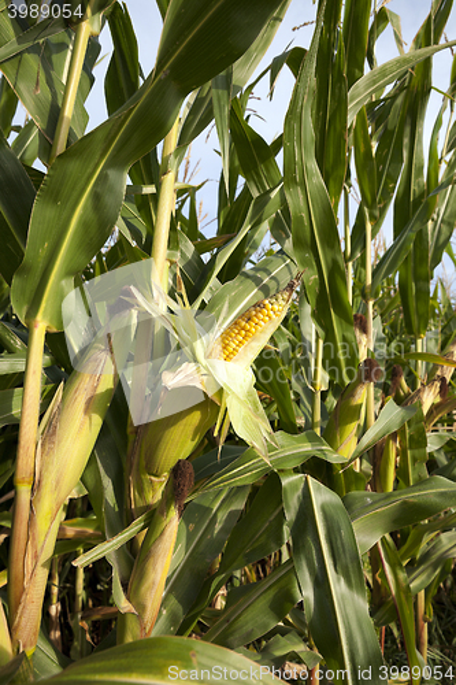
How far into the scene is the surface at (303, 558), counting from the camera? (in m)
0.537
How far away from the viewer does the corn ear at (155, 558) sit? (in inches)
18.9
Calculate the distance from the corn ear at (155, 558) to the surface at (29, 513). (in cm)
13.0
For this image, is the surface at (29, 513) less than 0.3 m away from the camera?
no
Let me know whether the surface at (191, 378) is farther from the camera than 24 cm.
yes
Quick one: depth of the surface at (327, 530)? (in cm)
54.9
